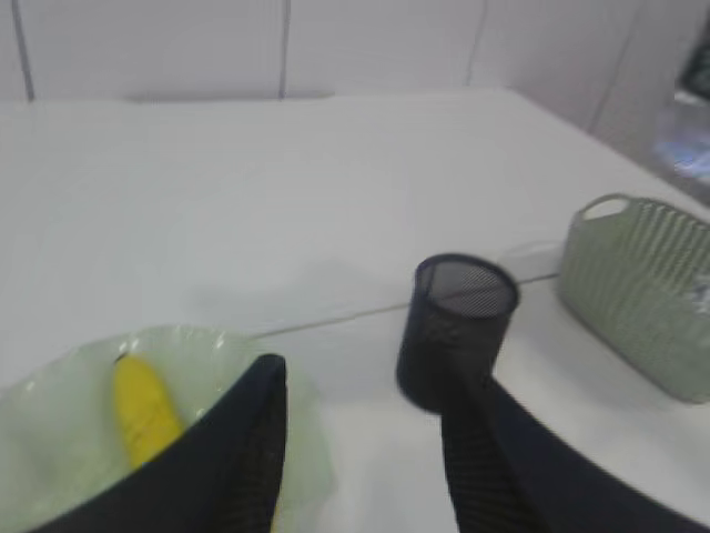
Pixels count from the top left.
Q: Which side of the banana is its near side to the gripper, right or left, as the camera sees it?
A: Right.
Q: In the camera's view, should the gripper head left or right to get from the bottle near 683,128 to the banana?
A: Left.
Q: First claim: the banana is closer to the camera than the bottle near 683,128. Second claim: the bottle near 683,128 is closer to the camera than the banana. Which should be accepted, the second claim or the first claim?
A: The second claim.
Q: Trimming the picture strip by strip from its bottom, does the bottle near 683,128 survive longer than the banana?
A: Yes.
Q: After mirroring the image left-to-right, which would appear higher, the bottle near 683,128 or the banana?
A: The bottle.
